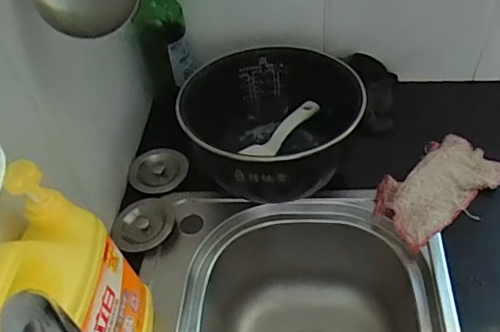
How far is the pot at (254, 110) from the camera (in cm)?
67.0
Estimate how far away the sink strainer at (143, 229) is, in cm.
64.2
